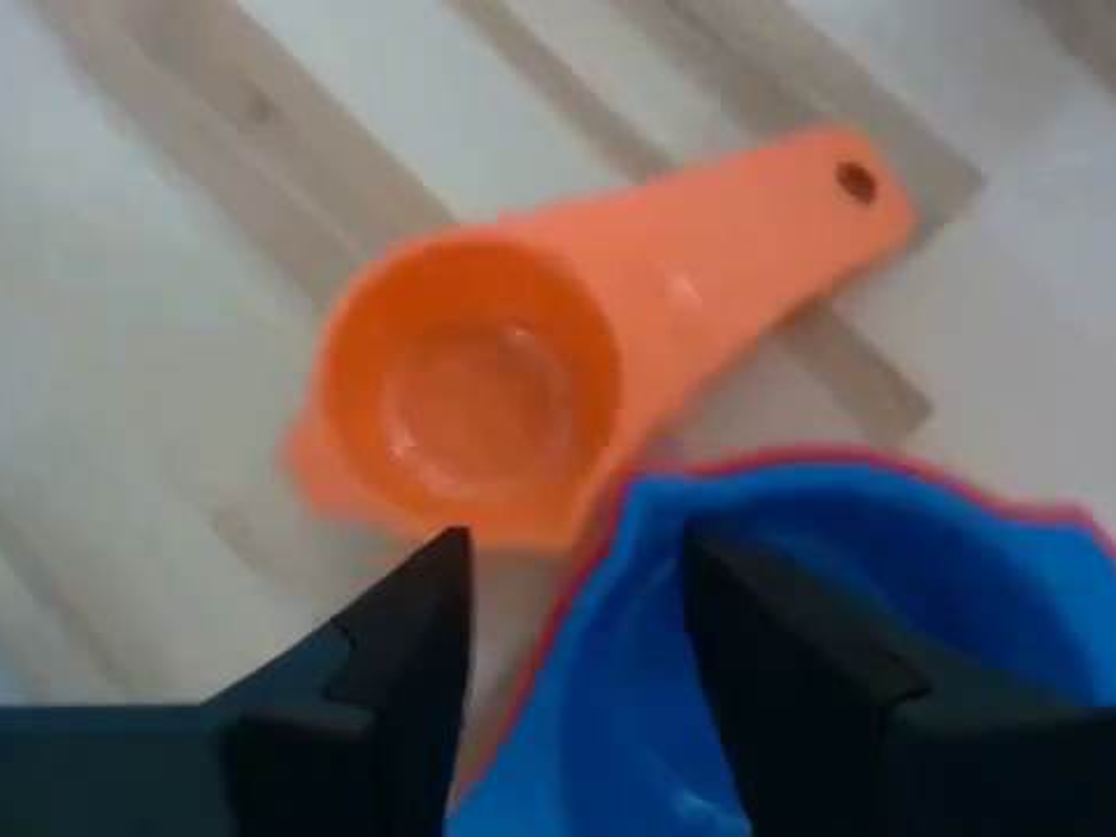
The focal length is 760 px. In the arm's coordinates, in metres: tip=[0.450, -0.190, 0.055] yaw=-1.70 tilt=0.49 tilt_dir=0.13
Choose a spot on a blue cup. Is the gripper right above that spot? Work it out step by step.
Blue cup: pixel (1000, 577)
Where the gripper would land: (573, 557)
Offset right in the image ≈ 0.059 m
Offset up in the image ≈ -0.002 m
Image right, in the arm's axes = (cos(yaw), sin(yaw)) = (cos(-1.70), sin(-1.70)) = (-0.129, -0.992)
Image up, in the arm's axes = (-sin(yaw), cos(yaw)) = (0.992, -0.129)
Move = offset right × image right + offset up × image up = 0.059 × (-0.129, -0.992) + (-0.002) × (0.992, -0.129) = (-0.010, -0.058) m
Target = tip + move = (0.450, -0.190) + (-0.010, -0.058) = (0.440, -0.248) m
Distance to move = √((-0.010)² + (-0.058)²) = 0.059 m
Lined up (within 0.02 m)? 0.059 ≥ 0.02, so no
